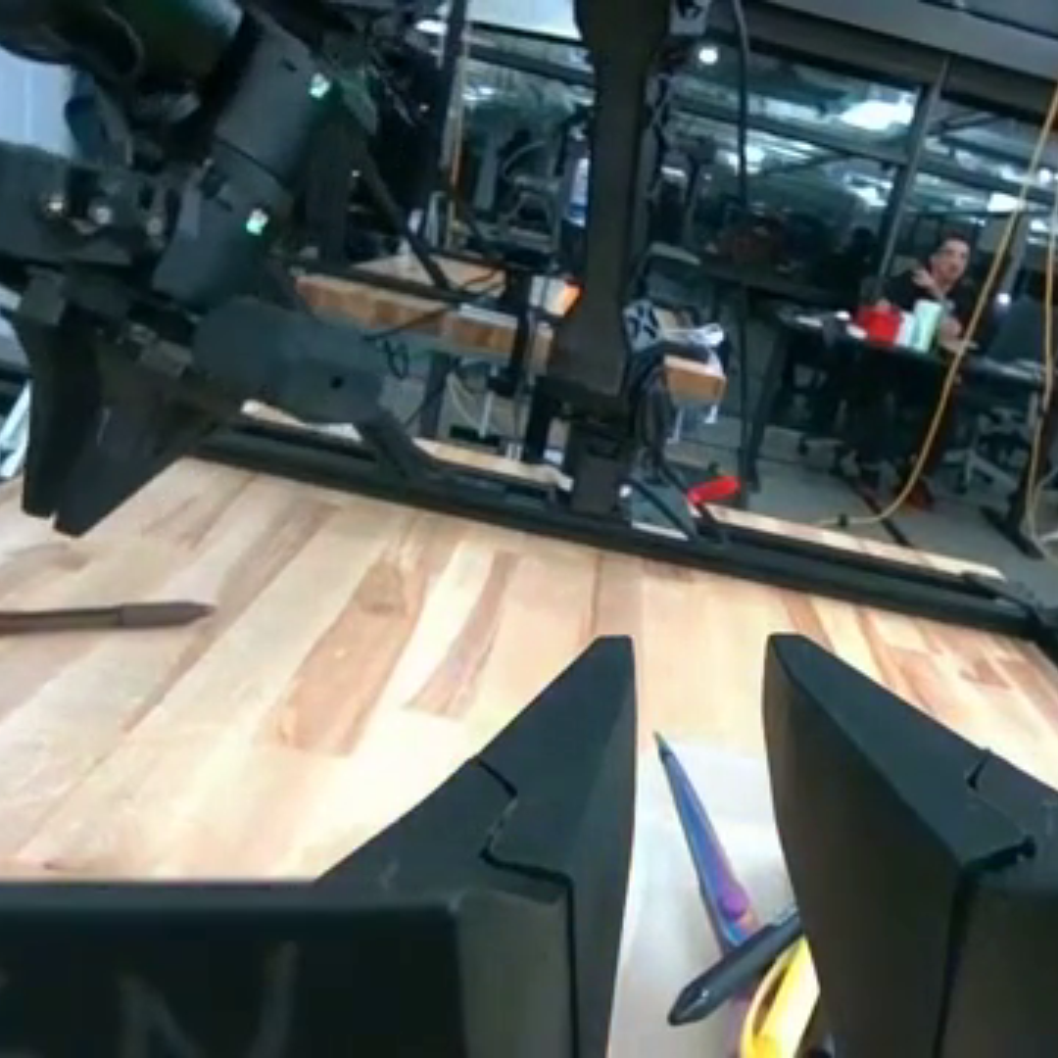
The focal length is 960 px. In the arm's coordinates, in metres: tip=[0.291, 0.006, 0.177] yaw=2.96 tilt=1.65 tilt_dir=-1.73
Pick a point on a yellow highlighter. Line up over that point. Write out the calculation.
Yellow highlighter: at (783, 1009)
Spot straight below the gripper: below the image
Offset right in the image ≈ 0.066 m
Offset up in the image ≈ 0.130 m
Image right, in the arm's axes = (cos(yaw), sin(yaw)) = (cos(2.96), sin(2.96)) = (-0.984, 0.181)
Image up, in the arm's axes = (-sin(yaw), cos(yaw)) = (-0.181, -0.984)
Move = offset right × image right + offset up × image up = 0.066 × (-0.984, 0.181) + 0.130 × (-0.181, -0.984) = (-0.088, -0.116) m
Target = tip + move = (0.291, 0.006) + (-0.088, -0.116) = (0.203, -0.110) m
Length of the move = √((-0.088)² + (-0.116)²) = 0.146 m
Lined up to begin with (within 0.02 m)? 0.146 ≥ 0.02, so no
